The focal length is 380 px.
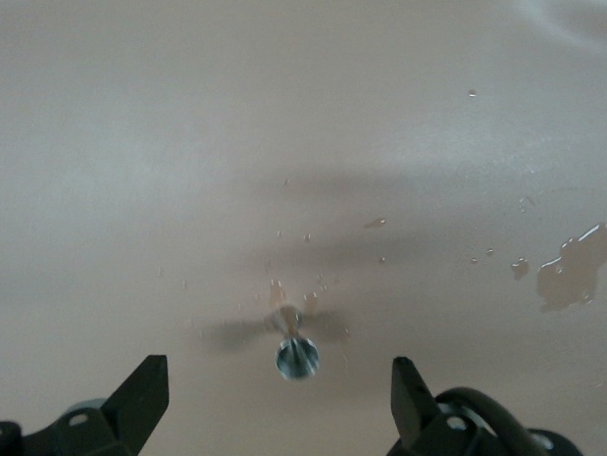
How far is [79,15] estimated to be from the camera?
0.437m

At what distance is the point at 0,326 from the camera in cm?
46.9

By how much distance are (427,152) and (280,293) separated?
10.92 inches

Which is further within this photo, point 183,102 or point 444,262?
point 444,262

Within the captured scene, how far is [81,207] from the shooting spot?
46.4 cm

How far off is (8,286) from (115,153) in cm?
21.2

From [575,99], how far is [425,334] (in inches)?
15.82

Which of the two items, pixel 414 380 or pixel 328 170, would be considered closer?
pixel 414 380

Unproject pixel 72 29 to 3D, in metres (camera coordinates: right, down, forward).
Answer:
(-0.266, -0.228, 0.437)

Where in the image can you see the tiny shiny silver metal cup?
(297, 357)

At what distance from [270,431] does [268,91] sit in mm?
471

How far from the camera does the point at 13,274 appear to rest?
0.463 m

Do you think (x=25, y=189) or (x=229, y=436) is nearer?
(x=25, y=189)

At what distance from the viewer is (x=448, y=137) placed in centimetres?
52.2

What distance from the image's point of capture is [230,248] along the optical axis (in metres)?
0.498

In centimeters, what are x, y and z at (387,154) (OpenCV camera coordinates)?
(11.3, -9.9, 51.2)

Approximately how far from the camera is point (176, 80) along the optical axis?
0.461m

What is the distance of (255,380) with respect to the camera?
529 mm
